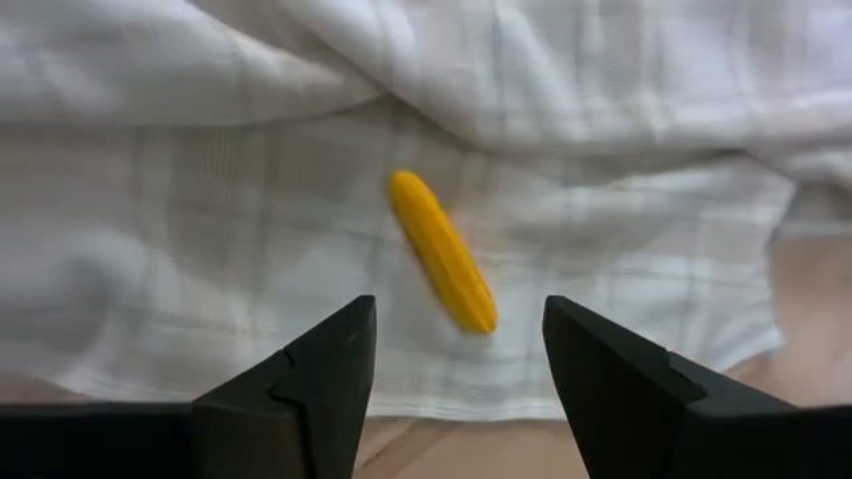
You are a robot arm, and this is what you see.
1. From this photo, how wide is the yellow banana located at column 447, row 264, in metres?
0.015 m
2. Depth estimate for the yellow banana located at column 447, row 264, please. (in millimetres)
146 mm
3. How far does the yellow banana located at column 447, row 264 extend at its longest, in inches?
2.6 in
